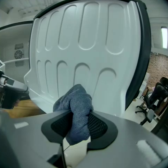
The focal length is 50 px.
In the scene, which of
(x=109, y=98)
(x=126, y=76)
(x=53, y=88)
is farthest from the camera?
(x=53, y=88)

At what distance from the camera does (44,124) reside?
0.142 feet

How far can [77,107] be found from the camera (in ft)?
0.300

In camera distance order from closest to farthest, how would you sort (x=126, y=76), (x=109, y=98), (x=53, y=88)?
(x=126, y=76) → (x=109, y=98) → (x=53, y=88)

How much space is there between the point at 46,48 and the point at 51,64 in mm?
60

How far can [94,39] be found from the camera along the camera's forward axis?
0.297ft

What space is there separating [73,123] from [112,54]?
0.155m

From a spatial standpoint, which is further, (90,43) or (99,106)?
(99,106)

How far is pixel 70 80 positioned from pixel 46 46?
14.0 centimetres

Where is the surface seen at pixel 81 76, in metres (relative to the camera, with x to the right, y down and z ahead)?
(-0.005, -0.020, 0.129)

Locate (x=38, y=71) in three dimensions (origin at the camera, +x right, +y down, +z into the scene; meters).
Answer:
(-0.196, -0.054, 0.177)

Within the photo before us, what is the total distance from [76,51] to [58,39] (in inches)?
2.66

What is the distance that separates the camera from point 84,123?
8.2 cm

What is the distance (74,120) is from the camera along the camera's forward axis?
0.084 m

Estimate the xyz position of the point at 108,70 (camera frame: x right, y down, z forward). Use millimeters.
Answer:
(53, -29, 107)

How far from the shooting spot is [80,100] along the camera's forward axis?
9.6cm

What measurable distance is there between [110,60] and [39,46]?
239 mm

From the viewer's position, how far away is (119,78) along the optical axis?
0.105 meters

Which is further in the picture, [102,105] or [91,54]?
[102,105]

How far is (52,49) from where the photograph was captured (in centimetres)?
12.4

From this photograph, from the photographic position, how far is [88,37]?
9.2cm

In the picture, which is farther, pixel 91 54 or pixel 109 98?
pixel 109 98

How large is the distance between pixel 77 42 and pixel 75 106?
0.454 feet
